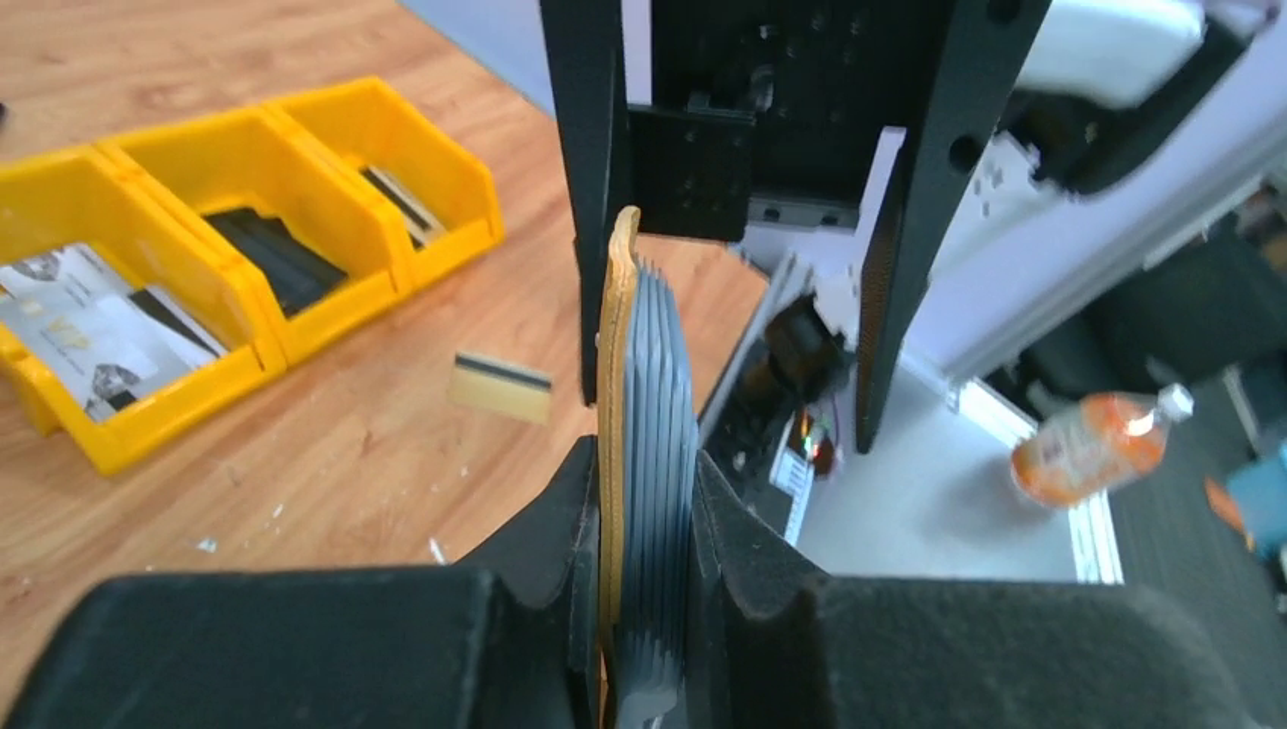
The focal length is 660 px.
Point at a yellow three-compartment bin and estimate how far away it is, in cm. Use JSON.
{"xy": [122, 196], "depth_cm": 41.2}
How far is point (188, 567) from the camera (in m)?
0.376
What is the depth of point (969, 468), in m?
0.822
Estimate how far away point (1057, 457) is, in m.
0.806
